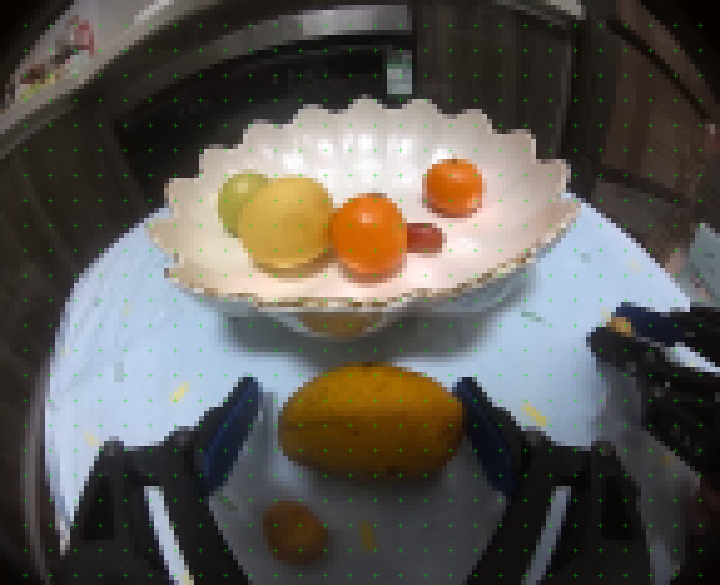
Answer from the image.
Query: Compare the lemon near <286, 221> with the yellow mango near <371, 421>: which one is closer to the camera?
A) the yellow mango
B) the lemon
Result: A)
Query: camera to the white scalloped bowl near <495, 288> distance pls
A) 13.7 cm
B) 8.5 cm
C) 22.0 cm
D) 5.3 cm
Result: B)
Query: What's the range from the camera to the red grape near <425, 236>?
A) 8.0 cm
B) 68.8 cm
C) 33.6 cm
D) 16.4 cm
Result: D)
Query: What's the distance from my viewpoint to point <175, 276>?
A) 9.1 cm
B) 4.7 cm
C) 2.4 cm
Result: A)
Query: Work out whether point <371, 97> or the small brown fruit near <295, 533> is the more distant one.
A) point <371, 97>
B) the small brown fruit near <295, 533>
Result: A)
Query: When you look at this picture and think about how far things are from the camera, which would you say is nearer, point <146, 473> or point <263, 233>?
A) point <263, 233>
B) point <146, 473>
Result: B)
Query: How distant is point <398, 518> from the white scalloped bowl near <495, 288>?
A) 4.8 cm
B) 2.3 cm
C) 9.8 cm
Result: C)
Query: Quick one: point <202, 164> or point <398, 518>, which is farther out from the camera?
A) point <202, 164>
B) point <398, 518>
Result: A)
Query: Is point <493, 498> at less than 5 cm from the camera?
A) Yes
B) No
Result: B)
